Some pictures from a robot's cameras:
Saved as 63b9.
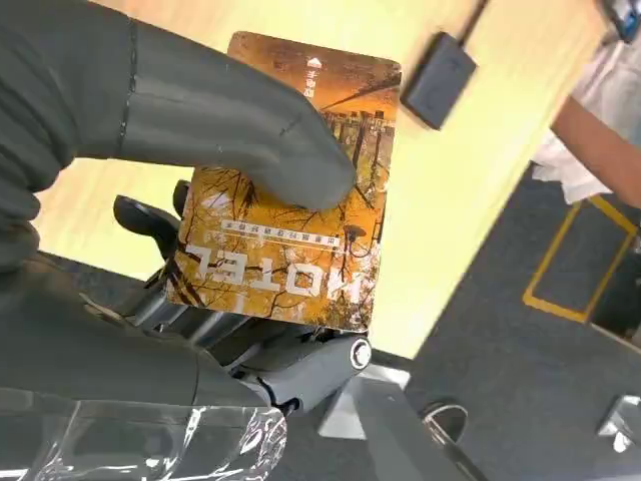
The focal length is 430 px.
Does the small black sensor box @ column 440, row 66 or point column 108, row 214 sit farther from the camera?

small black sensor box @ column 440, row 66

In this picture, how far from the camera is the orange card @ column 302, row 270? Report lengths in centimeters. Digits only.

11.5

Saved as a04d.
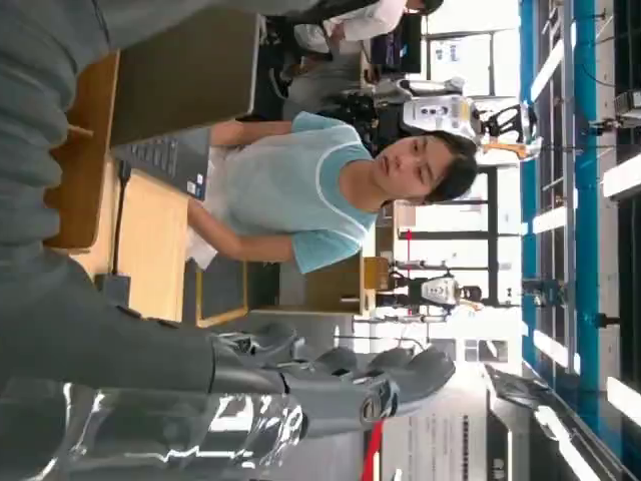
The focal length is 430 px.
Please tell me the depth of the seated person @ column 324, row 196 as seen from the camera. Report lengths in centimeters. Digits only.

108.6

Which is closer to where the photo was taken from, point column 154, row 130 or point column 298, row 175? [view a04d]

point column 154, row 130

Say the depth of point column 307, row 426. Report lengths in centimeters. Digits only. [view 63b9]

152.7

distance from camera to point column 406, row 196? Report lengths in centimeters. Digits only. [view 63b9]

44.3

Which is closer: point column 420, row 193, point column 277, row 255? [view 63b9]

point column 277, row 255

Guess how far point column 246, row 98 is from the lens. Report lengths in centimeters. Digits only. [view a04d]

41.0

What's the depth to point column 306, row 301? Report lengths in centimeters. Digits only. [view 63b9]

11.4

